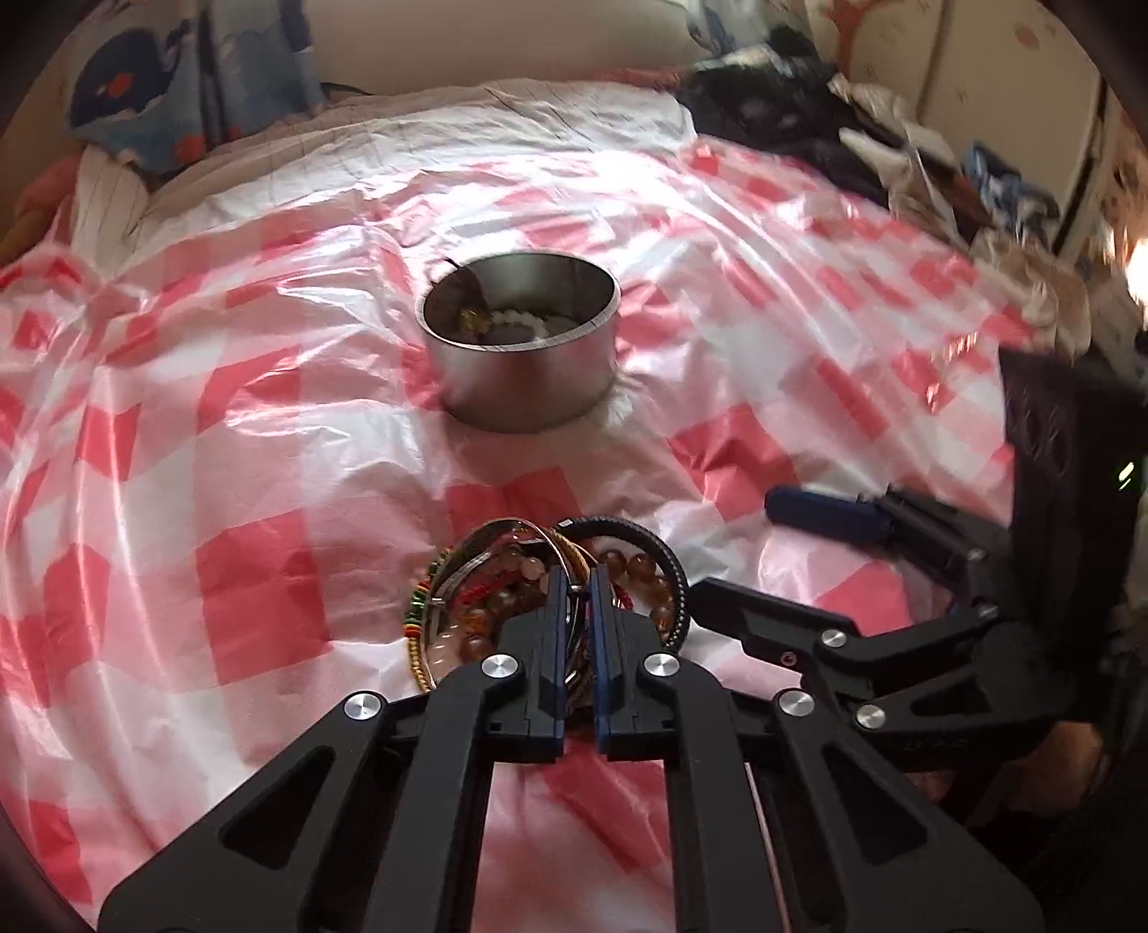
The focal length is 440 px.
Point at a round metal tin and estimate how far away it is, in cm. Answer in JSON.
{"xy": [524, 366], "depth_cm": 18.0}
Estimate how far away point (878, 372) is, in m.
0.23
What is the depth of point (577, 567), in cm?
14.6
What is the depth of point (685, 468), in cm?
19.9
